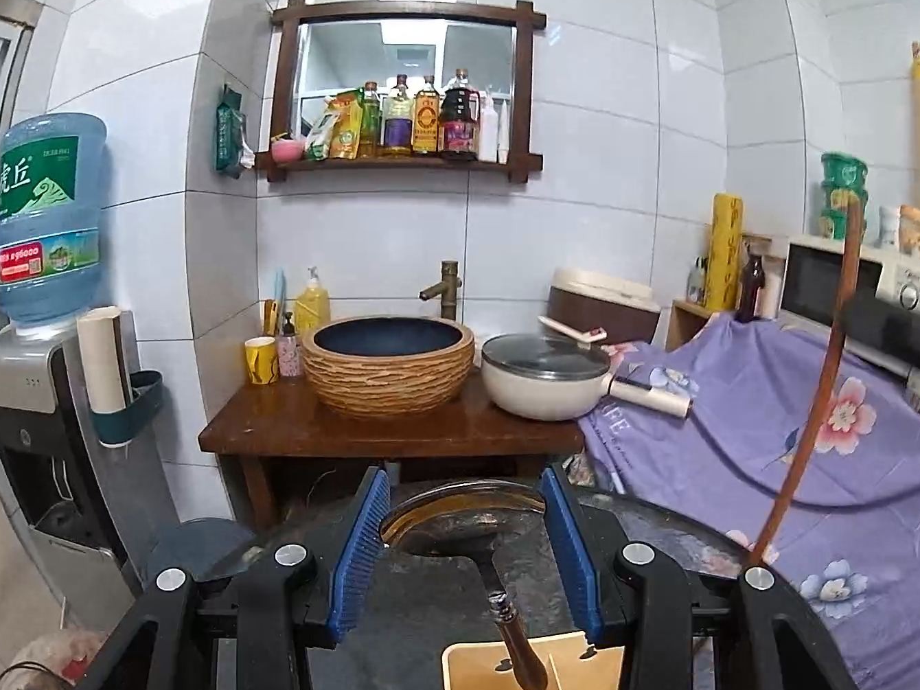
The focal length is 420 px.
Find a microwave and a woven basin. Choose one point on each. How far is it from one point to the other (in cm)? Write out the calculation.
Microwave: at (809, 289), depth ≈ 78.0 cm
Woven basin: at (370, 366), depth ≈ 75.7 cm
Offset across the image ≈ 104.6 cm
Depth offset = 78.0 - 75.7 = 2.3 cm
Total distance = √(offset across the image² + depth offset²) = √(104.6² + 2.3²) = 104.6 cm
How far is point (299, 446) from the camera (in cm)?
75.6
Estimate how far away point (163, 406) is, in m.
0.752
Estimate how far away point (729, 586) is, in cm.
6.7
